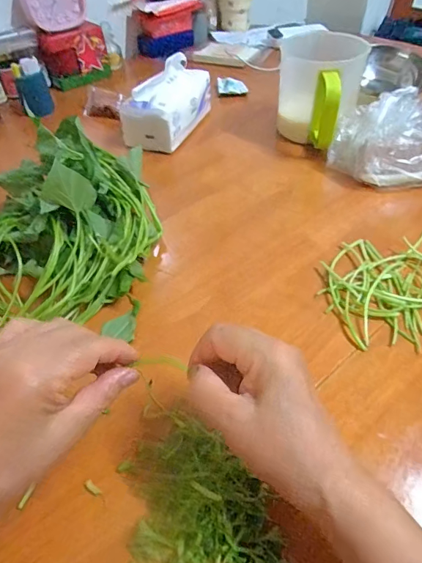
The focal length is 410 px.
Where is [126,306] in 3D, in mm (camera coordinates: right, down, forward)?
(-89, 26, 431)

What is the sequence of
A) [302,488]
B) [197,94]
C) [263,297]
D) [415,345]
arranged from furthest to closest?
[197,94] > [263,297] > [415,345] > [302,488]

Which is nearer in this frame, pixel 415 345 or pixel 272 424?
pixel 272 424

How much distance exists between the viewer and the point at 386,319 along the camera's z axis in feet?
1.346

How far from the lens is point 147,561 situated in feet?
0.929

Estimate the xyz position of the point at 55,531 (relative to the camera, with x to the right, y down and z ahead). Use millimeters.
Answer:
(-112, 180, 301)

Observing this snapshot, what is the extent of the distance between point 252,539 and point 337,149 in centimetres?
49.9

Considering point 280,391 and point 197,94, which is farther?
point 197,94

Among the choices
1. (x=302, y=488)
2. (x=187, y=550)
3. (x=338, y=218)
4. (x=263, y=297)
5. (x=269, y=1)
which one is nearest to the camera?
(x=302, y=488)

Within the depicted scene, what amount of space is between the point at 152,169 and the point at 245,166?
14.4 cm

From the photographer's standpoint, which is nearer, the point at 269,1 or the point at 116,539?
the point at 116,539

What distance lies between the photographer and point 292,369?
9.94 inches

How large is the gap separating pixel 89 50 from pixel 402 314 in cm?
83.4

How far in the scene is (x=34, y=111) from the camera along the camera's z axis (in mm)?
781

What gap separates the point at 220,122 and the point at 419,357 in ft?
1.764

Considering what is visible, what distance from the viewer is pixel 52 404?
0.237 metres

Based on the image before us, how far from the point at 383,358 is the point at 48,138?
0.417 meters

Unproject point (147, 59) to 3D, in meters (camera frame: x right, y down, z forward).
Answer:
(-0.160, -0.561, 1.005)

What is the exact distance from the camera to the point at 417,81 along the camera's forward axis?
67.9 cm

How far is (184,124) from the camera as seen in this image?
2.134 feet

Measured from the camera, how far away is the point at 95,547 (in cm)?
29.3

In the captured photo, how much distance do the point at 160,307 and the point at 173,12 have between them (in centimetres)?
85.9

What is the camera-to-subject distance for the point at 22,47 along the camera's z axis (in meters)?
0.831
